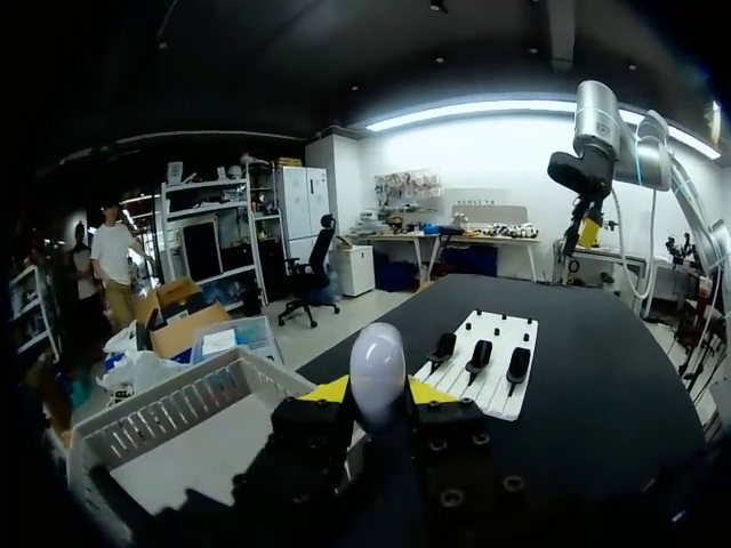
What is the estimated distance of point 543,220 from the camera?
2.47 m

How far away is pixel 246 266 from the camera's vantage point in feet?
8.87

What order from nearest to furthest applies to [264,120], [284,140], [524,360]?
[524,360] < [264,120] < [284,140]

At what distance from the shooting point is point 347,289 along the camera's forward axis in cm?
307.4

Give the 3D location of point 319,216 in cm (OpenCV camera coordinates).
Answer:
(-95.8, -108.1, 347.2)

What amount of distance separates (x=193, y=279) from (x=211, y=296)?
0.40 meters

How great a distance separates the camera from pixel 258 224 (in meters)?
2.91

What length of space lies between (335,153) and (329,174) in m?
0.36

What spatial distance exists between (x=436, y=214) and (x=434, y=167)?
2.372ft

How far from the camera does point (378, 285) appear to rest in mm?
3403

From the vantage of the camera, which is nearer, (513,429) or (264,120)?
(513,429)

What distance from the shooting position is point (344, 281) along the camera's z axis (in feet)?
10.06

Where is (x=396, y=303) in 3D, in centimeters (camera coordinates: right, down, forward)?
(16.9, 18.2, 279.8)

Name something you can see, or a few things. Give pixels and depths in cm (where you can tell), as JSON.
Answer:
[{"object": "case", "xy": [379, 362], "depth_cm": 8.9}, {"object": "box", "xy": [171, 417]}]

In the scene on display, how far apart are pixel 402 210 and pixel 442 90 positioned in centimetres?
197.6

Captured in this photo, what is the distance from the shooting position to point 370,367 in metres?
0.09

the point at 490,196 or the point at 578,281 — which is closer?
the point at 578,281

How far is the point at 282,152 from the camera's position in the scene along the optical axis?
362.2 centimetres
